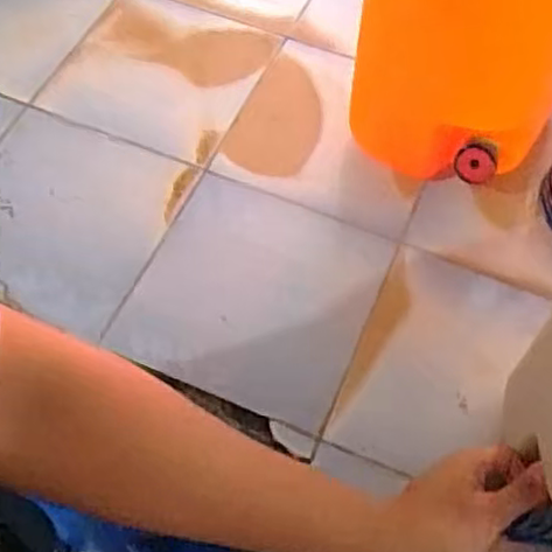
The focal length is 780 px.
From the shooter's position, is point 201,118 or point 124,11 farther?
point 124,11

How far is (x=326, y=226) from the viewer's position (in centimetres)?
74.9

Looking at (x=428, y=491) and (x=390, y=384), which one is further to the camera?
(x=390, y=384)

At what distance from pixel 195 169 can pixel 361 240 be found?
185 millimetres

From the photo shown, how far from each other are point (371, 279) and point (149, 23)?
1.423 feet

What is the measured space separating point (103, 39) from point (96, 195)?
0.227 metres

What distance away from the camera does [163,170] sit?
792 mm

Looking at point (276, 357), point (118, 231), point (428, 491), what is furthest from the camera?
point (118, 231)

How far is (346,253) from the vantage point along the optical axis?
0.734 metres

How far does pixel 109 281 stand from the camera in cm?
71.4

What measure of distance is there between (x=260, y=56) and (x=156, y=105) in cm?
13.2

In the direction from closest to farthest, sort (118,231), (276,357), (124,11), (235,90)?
(276,357)
(118,231)
(235,90)
(124,11)

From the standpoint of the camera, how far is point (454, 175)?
765mm

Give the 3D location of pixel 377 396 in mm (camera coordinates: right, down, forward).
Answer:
(88, 103, 685)

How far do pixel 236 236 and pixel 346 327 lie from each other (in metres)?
0.142

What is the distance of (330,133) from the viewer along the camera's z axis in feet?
2.602

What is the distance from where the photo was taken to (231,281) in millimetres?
724

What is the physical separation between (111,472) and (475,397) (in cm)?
34.6

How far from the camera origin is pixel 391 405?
67.8 centimetres

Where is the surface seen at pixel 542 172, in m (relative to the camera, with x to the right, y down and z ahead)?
(0.264, -0.103, 0.765)

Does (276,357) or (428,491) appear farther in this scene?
(276,357)

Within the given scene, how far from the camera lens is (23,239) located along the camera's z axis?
29.26 inches

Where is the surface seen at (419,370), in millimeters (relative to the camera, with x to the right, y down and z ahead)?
(125, 82, 688)
